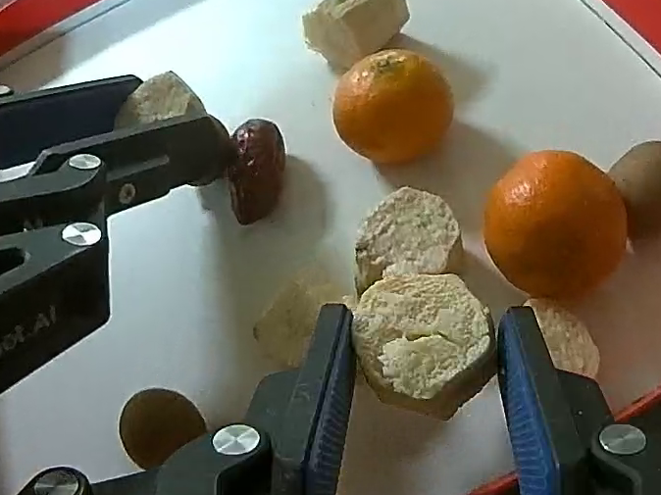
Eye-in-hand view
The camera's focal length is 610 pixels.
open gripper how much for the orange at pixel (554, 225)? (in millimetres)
Just about 33mm.
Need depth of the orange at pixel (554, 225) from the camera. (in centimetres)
That's 12.9cm.
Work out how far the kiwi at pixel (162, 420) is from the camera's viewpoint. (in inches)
It's 4.8in away.
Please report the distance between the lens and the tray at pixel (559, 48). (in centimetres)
About 20.1cm from the camera.
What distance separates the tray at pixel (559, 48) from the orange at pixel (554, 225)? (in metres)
Around 0.092m.
